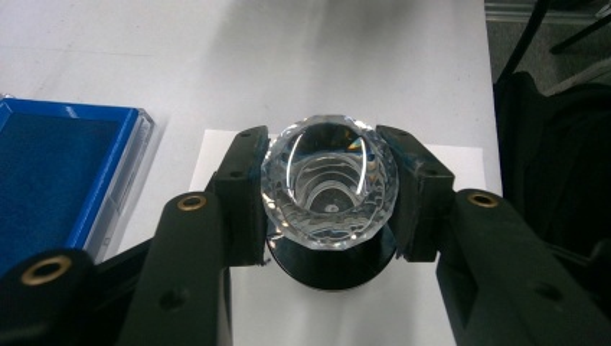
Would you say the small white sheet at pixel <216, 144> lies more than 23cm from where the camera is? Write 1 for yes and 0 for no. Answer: 0
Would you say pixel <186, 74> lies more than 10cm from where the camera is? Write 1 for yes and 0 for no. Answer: 1
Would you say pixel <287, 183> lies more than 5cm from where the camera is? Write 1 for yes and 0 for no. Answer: 1
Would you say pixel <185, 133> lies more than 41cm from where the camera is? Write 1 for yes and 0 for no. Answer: 0
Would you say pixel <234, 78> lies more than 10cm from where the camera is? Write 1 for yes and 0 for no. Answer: 1
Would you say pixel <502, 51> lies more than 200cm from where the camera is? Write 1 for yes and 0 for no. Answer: 0
